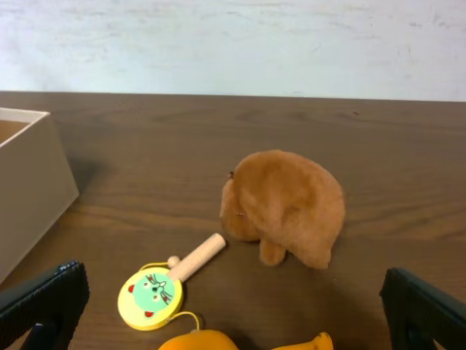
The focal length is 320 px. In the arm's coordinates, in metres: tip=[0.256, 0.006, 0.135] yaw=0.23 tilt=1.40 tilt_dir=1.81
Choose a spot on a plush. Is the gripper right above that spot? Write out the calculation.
Plush: pixel (283, 203)
Where the gripper would land: below the image
Error right in the image ≈ 0.036 m
Error up in the image ≈ 0.131 m
Image right, in the arm's axes = (cos(yaw), sin(yaw)) = (cos(0.23), sin(0.23)) = (0.974, 0.228)
Image up, in the arm's axes = (-sin(yaw), cos(yaw)) = (-0.228, 0.974)
Move = error right × image right + error up × image up = 0.036 × (0.974, 0.228) + 0.131 × (-0.228, 0.974) = (0.005, 0.136) m
Target = tip + move = (0.256, 0.006) + (0.005, 0.136) = (0.261, 0.142) m
Length of the move = √(0.005² + 0.136²) = 0.136 m
Lined up (within 0.02 m)? 0.136 ≥ 0.02, so no
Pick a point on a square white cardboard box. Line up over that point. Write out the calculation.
Square white cardboard box: pixel (5, 193)
Where the gripper would land: below the image
Error right in the image ≈ -0.191 m
Error up in the image ≈ 0.141 m
Image right, in the arm's axes = (cos(yaw), sin(yaw)) = (cos(0.23), sin(0.23)) = (0.974, 0.228)
Image up, in the arm's axes = (-sin(yaw), cos(yaw)) = (-0.228, 0.974)
Move = error right × image right + error up × image up = -0.191 × (0.974, 0.228) + 0.141 × (-0.228, 0.974) = (-0.218, 0.094) m
Target = tip + move = (0.256, 0.006) + (-0.218, 0.094) = (0.038, 0.100) m
Length of the move = √((-0.218)² + 0.094²) = 0.237 m
Lined up before the move (within 0.02 m)? 0.237 ≥ 0.02, so no
